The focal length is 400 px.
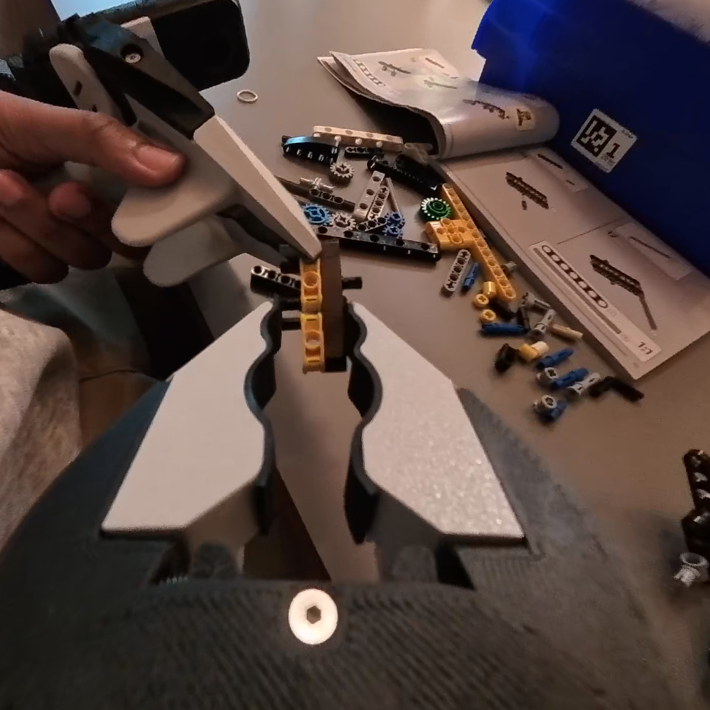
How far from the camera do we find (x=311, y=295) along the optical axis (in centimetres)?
14.7

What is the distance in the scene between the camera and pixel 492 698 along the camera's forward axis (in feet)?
0.154

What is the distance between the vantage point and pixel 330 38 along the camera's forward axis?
1.266ft

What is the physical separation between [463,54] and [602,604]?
51.8cm

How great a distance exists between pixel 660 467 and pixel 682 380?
0.216ft

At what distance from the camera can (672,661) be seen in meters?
0.175

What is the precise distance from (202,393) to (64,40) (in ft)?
0.620

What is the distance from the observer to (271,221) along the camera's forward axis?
150mm

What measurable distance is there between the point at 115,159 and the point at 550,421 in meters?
0.229

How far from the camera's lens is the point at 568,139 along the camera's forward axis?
34.1cm

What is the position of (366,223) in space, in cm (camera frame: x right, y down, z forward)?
(0.4, -8.5, 25.1)

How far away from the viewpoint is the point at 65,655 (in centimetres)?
4.4

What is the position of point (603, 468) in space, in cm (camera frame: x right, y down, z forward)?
(11.7, 5.4, 21.2)

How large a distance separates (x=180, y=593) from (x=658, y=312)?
31.1cm

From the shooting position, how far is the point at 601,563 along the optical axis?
0.213 feet

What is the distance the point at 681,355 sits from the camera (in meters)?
0.265

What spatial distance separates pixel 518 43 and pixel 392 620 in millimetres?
429

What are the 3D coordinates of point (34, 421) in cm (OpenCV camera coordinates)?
(-13.0, 2.6, 14.9)
